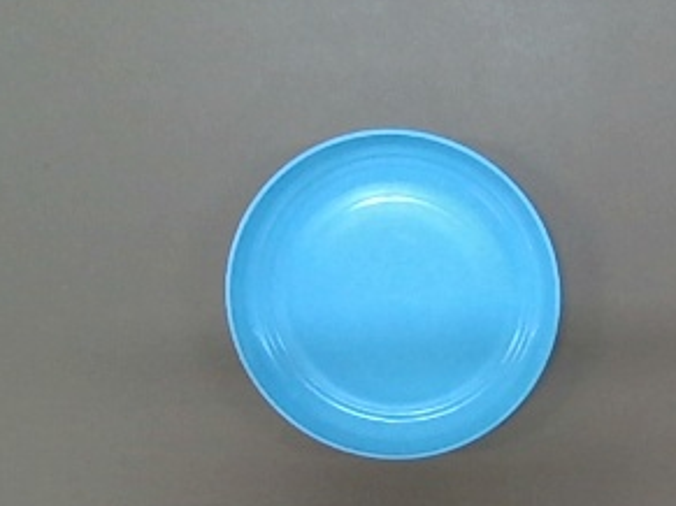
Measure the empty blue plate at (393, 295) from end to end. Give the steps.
Real size ≈ 19.8 cm
Opposite edges: (224, 294), (561, 294)
Size in pixels = 561 - 224 = 337 px
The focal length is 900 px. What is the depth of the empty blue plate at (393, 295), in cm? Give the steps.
Depth = focal length * real size / size in pixels = 900 * 19.8 / 337 = 52.9 cm
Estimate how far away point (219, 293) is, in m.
0.553
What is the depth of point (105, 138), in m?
0.533
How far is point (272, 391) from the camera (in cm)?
54.3
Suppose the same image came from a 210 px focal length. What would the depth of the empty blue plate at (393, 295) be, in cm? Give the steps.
Depth = focal length * real size / size in pixels = 210 * 19.8 / 337 = 12.3 cm
